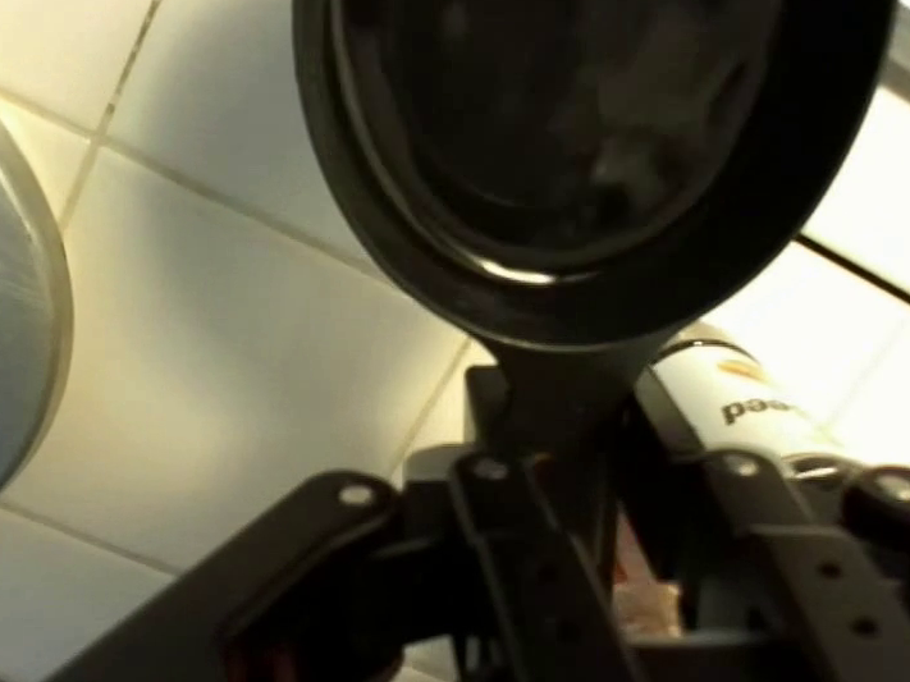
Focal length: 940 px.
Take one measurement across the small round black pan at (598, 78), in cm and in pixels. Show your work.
Physical size ≈ 8.7 cm
Edge pixels: (300, 99), (870, 99)
Size in pixels = 870 - 300 = 570 px
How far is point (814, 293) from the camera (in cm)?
26.9
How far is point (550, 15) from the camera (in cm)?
16.1
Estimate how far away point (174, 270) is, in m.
0.25
